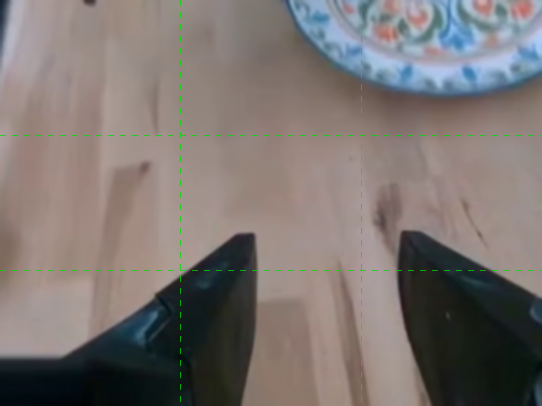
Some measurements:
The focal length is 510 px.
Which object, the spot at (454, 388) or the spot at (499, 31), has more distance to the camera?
The spot at (499, 31)
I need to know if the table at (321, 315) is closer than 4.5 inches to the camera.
No
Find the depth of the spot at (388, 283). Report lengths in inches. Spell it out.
Eleven inches
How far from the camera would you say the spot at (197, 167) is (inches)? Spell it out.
Thirteen inches
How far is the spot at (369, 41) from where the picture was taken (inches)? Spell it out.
Thirteen inches
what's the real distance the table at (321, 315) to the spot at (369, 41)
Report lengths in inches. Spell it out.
Seven inches
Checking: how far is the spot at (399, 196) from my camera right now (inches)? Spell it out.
Twelve inches
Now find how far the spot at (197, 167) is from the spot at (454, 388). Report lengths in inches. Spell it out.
Eleven inches
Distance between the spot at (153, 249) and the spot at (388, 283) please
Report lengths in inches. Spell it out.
Six inches
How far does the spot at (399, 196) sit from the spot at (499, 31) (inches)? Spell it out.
Five inches
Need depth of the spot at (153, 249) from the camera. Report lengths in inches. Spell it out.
Thirteen inches
